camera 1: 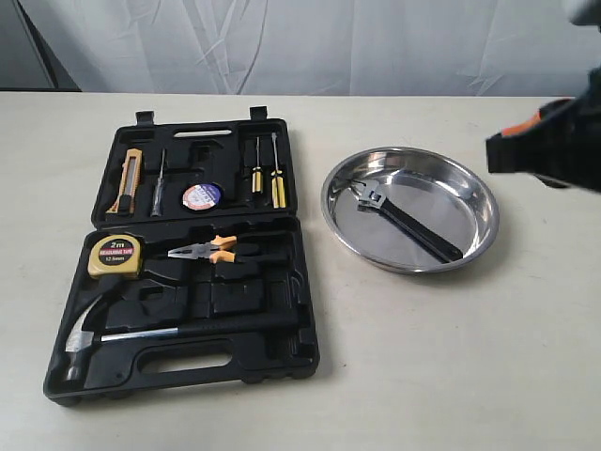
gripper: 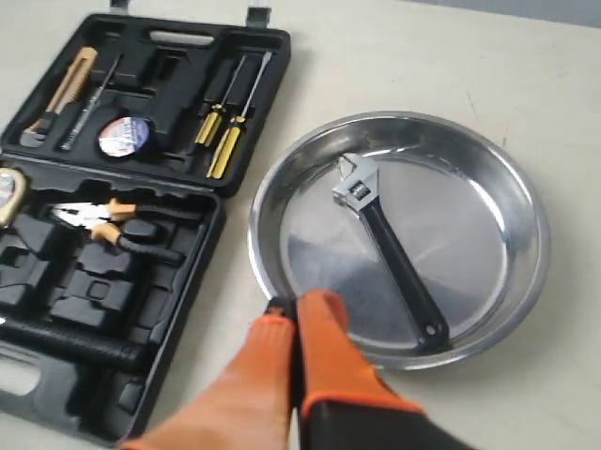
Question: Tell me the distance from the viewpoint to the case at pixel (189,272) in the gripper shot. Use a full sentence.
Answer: In camera coordinates, the case at pixel (189,272) in the gripper shot has a depth of 39.4 centimeters.

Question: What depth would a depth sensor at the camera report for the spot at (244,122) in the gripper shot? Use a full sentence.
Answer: The image puts the spot at (244,122) in the gripper shot at a depth of 48.4 centimeters.

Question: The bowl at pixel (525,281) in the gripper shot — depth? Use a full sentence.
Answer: The camera sees the bowl at pixel (525,281) in the gripper shot at a depth of 35.0 centimeters.

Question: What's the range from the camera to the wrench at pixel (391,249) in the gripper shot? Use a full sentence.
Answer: The wrench at pixel (391,249) in the gripper shot is at a depth of 39.6 centimeters.

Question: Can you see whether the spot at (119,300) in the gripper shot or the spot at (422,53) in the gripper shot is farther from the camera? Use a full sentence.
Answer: Out of the spot at (119,300) in the gripper shot and the spot at (422,53) in the gripper shot, the one further from the camera is the spot at (422,53) in the gripper shot.

